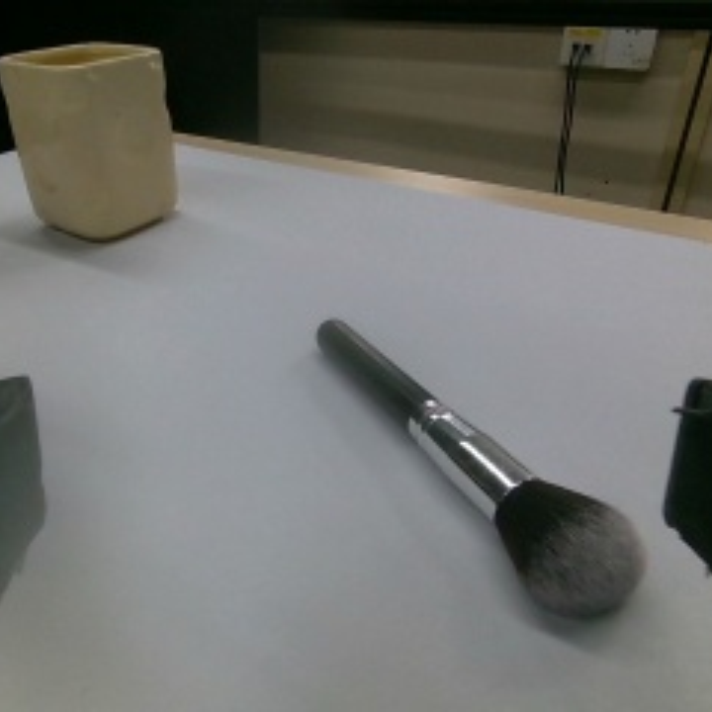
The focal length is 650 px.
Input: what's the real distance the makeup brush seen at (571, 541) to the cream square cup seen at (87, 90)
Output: ~34.0 cm
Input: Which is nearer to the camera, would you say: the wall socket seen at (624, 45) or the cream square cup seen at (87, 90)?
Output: the cream square cup
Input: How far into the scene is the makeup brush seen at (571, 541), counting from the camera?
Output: ~16.9 cm
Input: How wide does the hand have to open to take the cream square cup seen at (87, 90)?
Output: ~9.7 cm
